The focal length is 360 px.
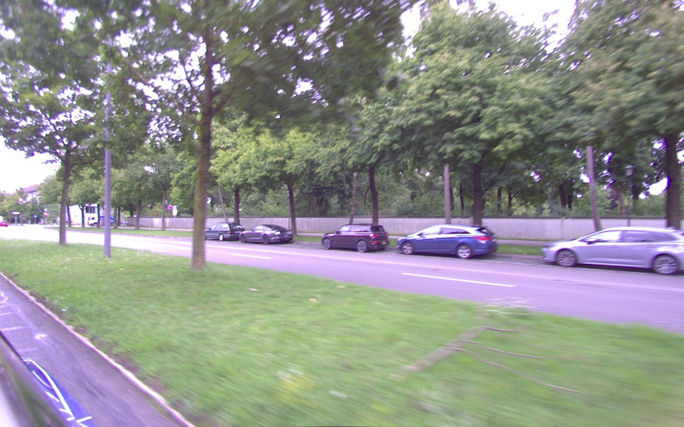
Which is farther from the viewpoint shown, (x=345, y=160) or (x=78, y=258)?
(x=345, y=160)

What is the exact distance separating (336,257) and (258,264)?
4572 millimetres

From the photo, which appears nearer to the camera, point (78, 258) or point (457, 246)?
point (78, 258)

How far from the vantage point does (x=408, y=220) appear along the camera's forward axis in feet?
112

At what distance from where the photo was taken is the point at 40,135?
43.8ft

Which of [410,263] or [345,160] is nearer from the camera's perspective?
[410,263]

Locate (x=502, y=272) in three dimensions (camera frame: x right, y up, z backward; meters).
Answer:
(5.27, -1.86, -11.30)

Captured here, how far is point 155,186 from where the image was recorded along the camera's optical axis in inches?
1706

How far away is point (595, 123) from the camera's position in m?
12.3

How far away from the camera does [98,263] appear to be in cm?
1003

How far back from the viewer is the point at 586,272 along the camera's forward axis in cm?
1188

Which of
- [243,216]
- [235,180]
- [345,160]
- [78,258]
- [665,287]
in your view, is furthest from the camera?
[243,216]

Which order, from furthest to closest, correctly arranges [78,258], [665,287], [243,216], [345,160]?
[243,216] → [345,160] → [78,258] → [665,287]

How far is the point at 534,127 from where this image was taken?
1474 centimetres

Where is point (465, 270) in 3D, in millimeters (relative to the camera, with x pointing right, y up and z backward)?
(4185, -1844, -11537)

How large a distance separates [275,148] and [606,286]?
19644mm

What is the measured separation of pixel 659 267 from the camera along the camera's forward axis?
37.0 feet

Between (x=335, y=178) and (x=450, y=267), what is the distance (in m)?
12.0

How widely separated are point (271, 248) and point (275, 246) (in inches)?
55.7

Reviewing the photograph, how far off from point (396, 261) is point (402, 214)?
20.8 metres

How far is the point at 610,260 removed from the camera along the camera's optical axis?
12.1m

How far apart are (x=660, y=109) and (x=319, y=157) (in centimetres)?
1520

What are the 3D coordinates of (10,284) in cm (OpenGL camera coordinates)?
(-714, -154, -778)
